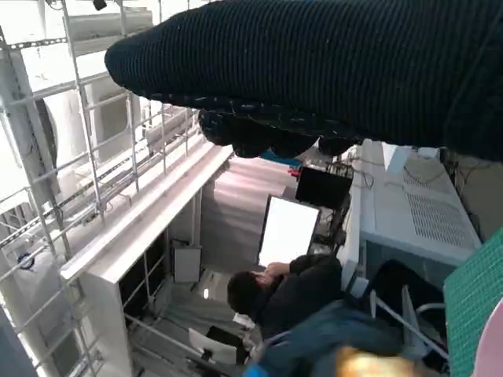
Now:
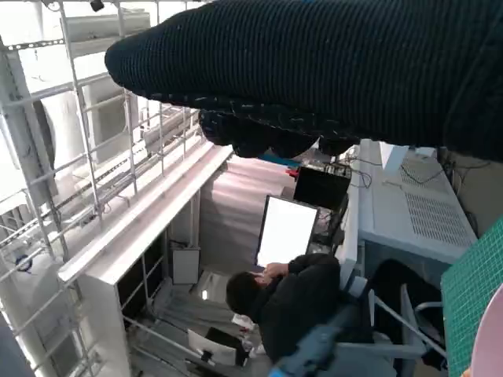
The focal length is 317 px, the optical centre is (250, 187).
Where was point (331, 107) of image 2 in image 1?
on the gripper
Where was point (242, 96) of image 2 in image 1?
on the gripper
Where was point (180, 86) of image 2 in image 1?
on the gripper
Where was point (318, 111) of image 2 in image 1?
on the gripper
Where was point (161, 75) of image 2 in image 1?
on the gripper
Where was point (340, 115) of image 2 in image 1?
on the gripper
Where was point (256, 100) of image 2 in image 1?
on the gripper
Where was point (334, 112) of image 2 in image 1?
on the gripper
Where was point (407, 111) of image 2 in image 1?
on the gripper
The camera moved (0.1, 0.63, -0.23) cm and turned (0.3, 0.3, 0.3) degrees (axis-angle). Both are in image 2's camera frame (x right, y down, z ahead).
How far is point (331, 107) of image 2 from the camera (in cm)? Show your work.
Same point in image 1: it moves with the camera, so can't triangulate
Estimated depth ≈ 6.2 cm
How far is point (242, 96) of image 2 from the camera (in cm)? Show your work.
Same point in image 1: it moves with the camera, so can't triangulate
Estimated depth ≈ 6.9 cm
